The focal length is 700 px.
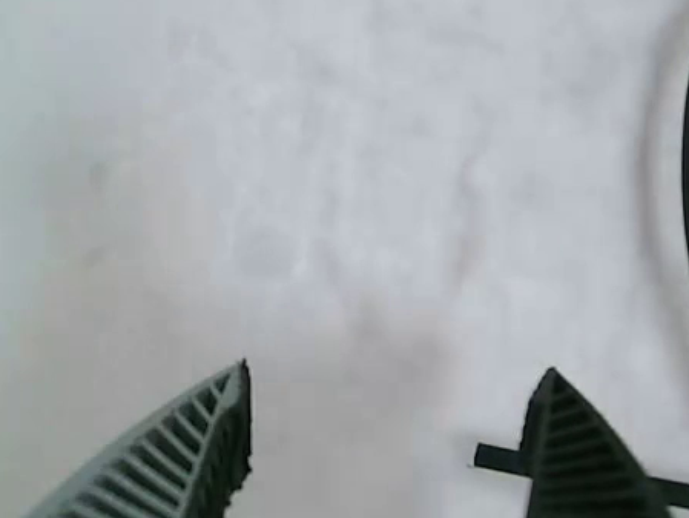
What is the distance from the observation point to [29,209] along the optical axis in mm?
160

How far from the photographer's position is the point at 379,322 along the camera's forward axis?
0.145 m

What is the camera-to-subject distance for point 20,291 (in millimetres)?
157

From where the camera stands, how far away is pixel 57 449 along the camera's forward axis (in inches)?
5.94

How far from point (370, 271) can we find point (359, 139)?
0.029 metres

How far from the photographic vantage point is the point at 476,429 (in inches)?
5.52

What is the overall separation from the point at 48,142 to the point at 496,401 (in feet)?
0.383

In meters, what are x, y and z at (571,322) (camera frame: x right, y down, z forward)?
(0.044, 0.012, 0.141)

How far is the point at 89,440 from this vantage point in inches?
5.91

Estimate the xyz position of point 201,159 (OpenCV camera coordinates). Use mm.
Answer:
(-32, -23, 156)

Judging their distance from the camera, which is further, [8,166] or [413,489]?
[8,166]

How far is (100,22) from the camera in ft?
0.538

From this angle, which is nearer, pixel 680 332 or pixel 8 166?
pixel 680 332

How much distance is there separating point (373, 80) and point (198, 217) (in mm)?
49

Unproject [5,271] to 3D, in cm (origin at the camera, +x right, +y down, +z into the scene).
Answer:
(-8.0, 0.3, 15.9)

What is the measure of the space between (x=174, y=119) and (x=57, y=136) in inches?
1.17

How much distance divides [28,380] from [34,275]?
24 mm

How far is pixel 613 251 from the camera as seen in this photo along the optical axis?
0.465 feet

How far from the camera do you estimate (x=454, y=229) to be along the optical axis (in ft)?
0.479
